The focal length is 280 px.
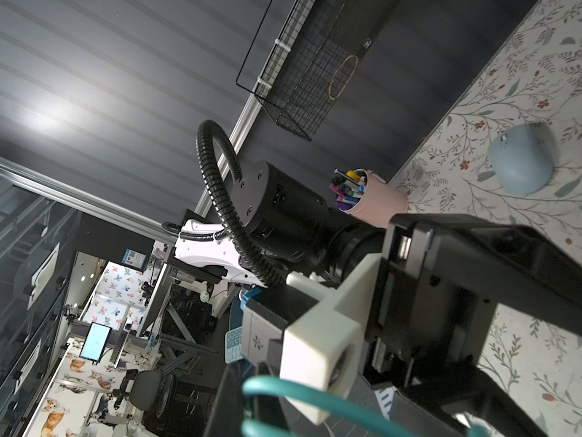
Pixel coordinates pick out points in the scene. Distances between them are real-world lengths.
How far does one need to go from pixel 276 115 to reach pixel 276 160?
11.1 centimetres

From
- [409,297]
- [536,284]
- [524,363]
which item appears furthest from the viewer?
[524,363]

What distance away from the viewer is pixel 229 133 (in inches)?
25.89

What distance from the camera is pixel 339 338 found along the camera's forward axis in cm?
11.1

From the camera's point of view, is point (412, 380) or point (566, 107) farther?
point (566, 107)

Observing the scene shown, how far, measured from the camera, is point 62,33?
1.635ft

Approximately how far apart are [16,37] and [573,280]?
0.819 m

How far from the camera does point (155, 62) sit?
0.555 meters

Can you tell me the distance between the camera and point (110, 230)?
80.7 centimetres

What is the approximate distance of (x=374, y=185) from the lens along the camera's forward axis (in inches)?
24.22

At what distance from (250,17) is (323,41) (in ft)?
0.492

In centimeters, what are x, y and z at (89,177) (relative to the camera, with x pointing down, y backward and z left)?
(-9.6, -65.3, 51.0)

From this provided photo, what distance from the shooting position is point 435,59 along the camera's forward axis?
25.66 inches

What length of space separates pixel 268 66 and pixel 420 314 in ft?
1.845

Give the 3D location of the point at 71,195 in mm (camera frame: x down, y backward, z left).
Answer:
(-54, -650, 560)

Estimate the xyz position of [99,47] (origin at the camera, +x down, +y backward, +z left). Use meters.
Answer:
(-0.321, -0.522, 0.387)

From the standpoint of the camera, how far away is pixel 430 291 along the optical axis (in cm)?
14.8

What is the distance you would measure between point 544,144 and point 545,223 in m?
0.119

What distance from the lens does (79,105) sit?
0.567 m

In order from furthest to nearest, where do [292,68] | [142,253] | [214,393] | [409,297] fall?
[214,393] > [142,253] > [292,68] > [409,297]

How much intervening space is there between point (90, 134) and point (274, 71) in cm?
44.1

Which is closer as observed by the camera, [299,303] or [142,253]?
[299,303]

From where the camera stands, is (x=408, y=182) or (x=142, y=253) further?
(x=142, y=253)
